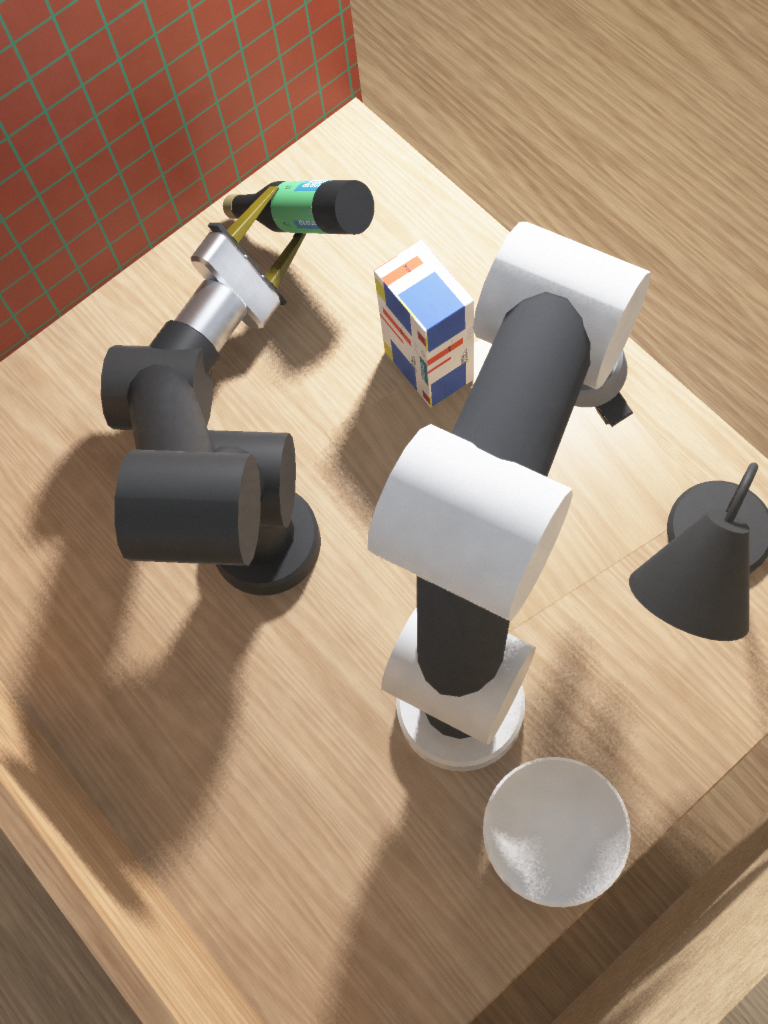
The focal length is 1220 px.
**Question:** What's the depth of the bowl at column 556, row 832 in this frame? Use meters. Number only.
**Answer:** 1.25

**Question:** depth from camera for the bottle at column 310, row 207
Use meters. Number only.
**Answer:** 1.39

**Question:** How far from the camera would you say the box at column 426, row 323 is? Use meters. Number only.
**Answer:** 1.29

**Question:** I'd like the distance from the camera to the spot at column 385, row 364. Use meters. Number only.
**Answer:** 1.47

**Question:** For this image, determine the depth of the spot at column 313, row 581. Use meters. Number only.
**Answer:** 1.38

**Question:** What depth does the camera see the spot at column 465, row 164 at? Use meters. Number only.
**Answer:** 2.41

